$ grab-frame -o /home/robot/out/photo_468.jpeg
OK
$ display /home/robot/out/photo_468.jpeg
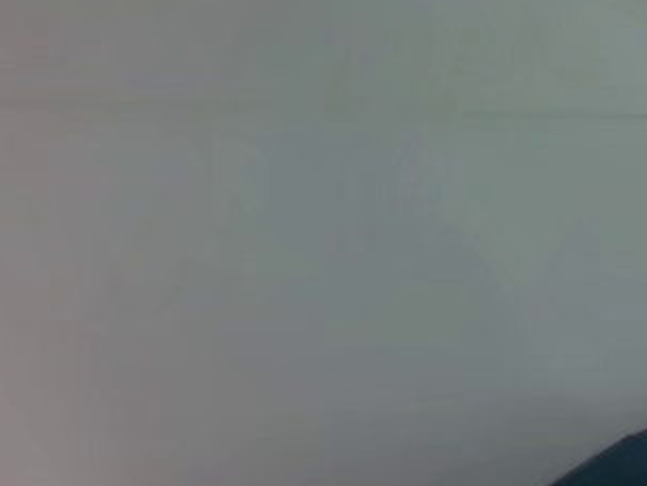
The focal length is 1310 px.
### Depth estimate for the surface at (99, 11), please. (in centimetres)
35.3

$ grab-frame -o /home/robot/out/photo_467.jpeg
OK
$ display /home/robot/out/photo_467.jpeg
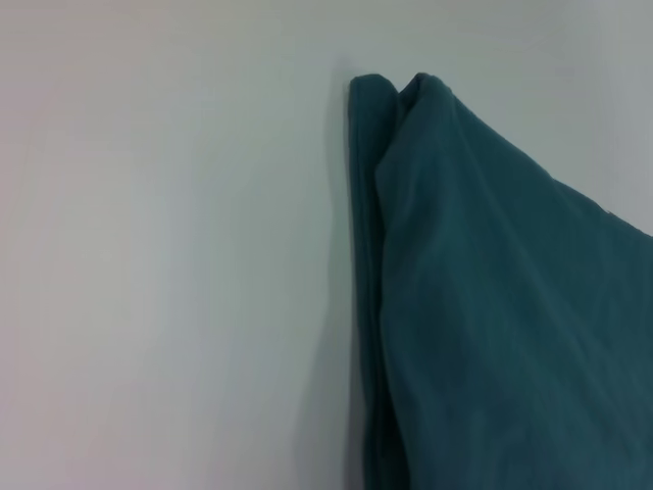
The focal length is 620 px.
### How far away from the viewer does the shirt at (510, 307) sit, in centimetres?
29.2

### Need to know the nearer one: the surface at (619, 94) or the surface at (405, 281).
surface at (405, 281)

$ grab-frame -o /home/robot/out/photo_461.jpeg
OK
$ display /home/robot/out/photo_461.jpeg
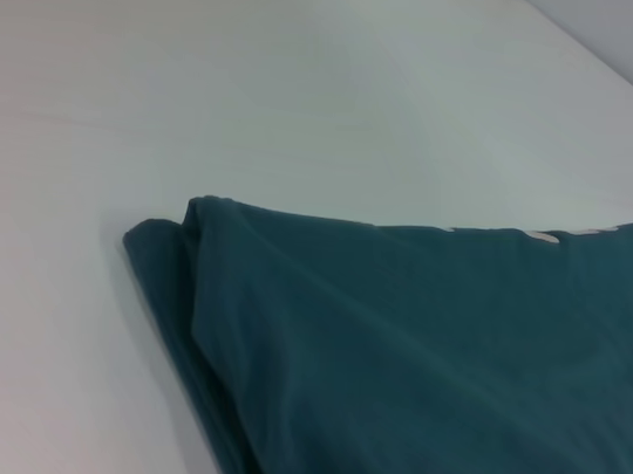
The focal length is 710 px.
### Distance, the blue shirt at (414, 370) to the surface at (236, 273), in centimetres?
9.1

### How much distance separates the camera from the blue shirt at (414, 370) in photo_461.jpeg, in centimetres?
32.3

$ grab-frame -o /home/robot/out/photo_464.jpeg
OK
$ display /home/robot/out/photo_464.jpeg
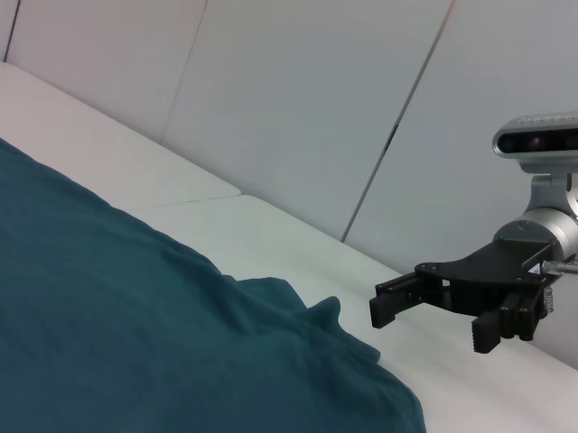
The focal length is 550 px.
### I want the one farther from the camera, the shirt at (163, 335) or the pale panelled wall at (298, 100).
pale panelled wall

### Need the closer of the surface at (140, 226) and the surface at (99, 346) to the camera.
surface at (99, 346)

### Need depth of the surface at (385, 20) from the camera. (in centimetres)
83.9

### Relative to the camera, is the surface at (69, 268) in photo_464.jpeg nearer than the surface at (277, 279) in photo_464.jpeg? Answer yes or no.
yes

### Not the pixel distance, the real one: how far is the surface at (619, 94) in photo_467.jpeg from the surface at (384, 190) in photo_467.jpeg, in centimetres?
41.7

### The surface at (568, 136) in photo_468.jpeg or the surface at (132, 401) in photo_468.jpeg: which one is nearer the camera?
surface at (132, 401) in photo_468.jpeg

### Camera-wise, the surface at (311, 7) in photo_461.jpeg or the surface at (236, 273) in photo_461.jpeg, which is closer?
surface at (236, 273) in photo_461.jpeg

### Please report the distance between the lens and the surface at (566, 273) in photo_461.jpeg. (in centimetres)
47.2

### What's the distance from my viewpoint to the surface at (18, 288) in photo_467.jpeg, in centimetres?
17.6

